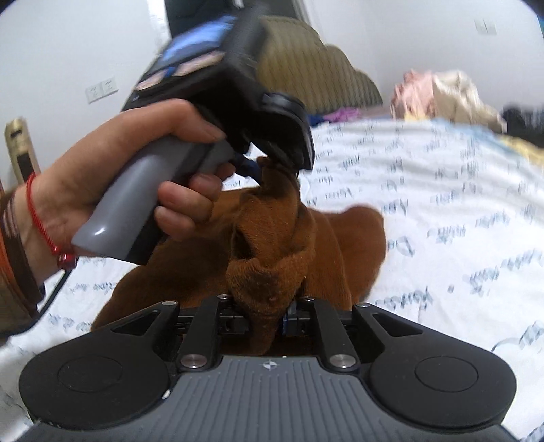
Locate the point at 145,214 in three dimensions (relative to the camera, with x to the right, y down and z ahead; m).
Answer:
(-0.066, -0.007, 0.123)

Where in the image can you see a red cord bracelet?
(67, 261)

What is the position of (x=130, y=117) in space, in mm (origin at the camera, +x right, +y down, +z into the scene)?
(-73, -58, 109)

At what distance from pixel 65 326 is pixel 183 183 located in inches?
9.06

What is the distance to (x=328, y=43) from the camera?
61.81 inches

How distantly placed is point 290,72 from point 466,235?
1.646m

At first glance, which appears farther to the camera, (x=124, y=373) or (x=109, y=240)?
(x=109, y=240)

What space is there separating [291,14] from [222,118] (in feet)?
6.507

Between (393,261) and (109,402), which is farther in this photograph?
(393,261)

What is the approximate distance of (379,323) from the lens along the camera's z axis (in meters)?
0.073

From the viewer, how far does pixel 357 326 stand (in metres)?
0.079

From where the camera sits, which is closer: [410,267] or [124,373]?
[124,373]

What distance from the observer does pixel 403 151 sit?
0.384 m

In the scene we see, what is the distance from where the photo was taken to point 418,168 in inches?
12.11

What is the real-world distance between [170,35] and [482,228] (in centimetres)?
166.0

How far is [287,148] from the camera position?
0.641 feet

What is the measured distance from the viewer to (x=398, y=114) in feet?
2.715

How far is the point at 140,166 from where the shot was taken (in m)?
0.119
